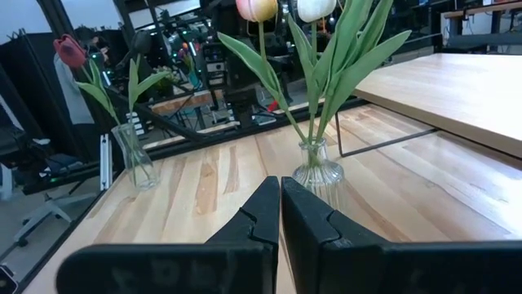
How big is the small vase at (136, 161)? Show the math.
Actual span ≈ 14.9 cm
Opposite edges: (120, 125), (148, 188)
Span in pixels = sqrt((148 - 120)^2 + (188 - 125)^2) = 69 px
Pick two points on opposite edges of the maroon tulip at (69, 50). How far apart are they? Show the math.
Actual span ≈ 3.5 cm
Opposite edges: (61, 60), (77, 43)
Span in pixels = sqrt((77 - 61)^2 + (60 - 43)^2) = 23 px
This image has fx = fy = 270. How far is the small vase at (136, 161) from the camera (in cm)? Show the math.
Depth = focal length * actual span / span in pixels = 270 * 14.9 / 69 = 58.3 cm
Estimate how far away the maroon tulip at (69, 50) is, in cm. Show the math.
Depth = focal length * actual span / span in pixels = 270 * 3.5 / 23 = 41.1 cm
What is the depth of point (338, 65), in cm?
23.5
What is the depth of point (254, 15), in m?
0.231
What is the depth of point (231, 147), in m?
0.692
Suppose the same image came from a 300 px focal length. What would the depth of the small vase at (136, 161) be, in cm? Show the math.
Depth = focal length * actual span / span in pixels = 300 * 14.9 / 69 = 64.8 cm
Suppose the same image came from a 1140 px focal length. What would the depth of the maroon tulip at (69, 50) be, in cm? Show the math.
Depth = focal length * actual span / span in pixels = 1140 * 3.5 / 23 = 173.5 cm
